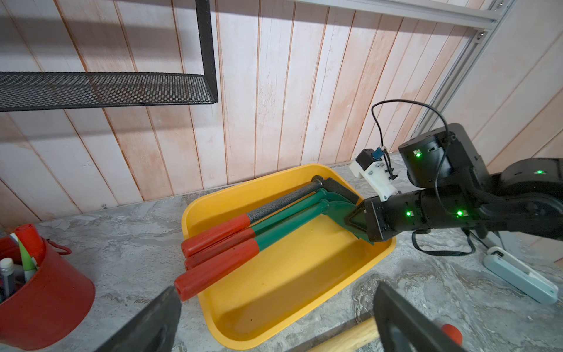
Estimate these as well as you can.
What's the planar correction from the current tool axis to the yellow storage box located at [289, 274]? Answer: Right: 24 mm and down: 216 mm.
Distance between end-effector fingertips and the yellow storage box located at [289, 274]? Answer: 285 mm.
